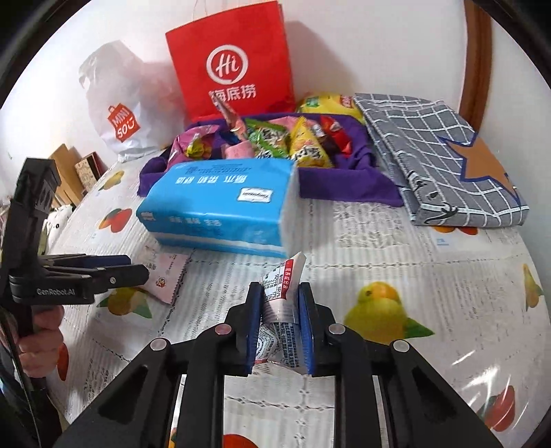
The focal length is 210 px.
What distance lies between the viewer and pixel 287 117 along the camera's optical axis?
280mm

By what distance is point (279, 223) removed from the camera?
0.15 meters

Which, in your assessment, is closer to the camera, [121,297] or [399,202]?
[121,297]

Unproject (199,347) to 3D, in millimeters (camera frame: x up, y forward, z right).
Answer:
(-39, 62, -28)

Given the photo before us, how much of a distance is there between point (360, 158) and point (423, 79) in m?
0.39

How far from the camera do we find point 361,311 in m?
0.15

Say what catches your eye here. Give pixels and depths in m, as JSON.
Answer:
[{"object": "white-and-red snack packet", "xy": [282, 288], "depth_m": 0.107}, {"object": "grey checked folded case", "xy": [441, 155], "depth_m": 0.255}, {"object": "white Miniso bag", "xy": [121, 114], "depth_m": 0.324}, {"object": "red paper bag", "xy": [234, 69], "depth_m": 0.301}]

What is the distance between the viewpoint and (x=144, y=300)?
17.5 centimetres

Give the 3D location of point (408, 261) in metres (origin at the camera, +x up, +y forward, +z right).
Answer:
(-0.025, 0.176, 0.123)

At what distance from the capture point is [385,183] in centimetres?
21.9

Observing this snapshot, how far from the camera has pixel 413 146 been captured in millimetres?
257

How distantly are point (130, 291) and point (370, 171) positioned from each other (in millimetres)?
293

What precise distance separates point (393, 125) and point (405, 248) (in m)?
0.24

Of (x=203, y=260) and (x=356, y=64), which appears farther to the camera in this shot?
(x=356, y=64)

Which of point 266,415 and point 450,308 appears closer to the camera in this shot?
point 266,415

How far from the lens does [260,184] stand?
17.4 cm

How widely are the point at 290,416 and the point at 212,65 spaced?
505mm

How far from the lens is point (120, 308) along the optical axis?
166 mm
